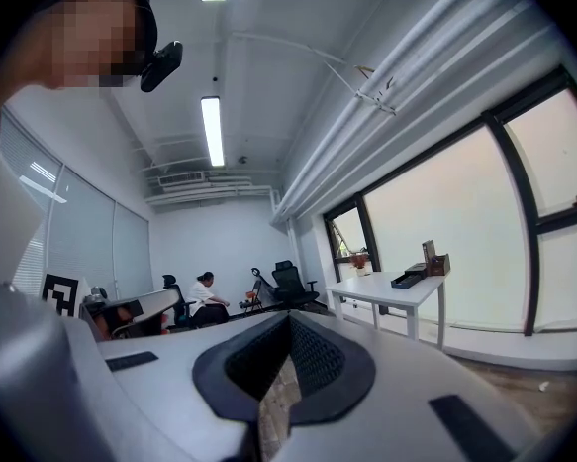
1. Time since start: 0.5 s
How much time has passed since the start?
0.5 s have passed since the start.
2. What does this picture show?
A wide-angle view of a white-walled office with a dark gripper in the foreground, a white table by large windows, and a person seated near some chairs in the background.
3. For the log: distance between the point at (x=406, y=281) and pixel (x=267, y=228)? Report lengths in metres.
2.94 m
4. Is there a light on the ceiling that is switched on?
Yes, a long ceiling light is switched on.
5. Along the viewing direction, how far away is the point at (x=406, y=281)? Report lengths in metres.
Estimated at 0.79 m.
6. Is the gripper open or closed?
It looks open.
